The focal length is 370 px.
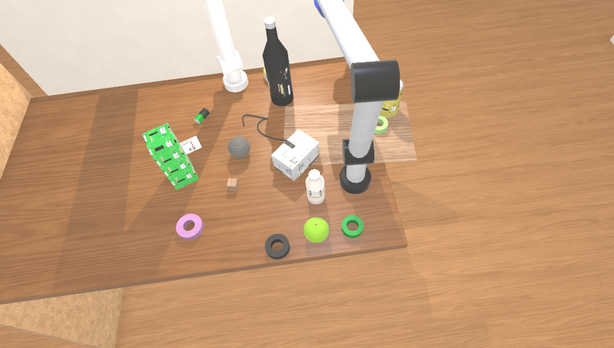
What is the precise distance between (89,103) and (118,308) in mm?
978

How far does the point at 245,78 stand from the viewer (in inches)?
49.98

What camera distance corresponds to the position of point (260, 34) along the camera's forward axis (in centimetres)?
133.8

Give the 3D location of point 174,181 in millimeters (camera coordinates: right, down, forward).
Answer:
(-380, 22, 1052)

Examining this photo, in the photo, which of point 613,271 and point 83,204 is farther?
point 613,271

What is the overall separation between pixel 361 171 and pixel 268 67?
1.390ft

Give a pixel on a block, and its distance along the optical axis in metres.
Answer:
[232,184], 1.053 metres

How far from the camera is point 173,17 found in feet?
4.068

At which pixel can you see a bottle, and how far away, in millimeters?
(315, 187), 959 millimeters

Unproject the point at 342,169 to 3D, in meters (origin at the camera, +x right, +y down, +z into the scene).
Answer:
(0.102, -0.013, 1.048)

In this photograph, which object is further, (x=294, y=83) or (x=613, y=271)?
(x=613, y=271)

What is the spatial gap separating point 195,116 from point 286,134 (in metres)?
0.307

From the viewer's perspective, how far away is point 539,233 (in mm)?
1804

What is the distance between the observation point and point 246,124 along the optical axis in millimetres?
1203

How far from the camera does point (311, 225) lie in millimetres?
935

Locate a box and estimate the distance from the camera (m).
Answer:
[296,154], 1.047 m

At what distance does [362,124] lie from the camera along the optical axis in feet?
2.401

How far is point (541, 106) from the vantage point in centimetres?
221.8

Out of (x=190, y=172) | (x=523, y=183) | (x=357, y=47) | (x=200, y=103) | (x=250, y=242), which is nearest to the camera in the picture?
(x=357, y=47)

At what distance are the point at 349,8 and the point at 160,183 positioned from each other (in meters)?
0.869
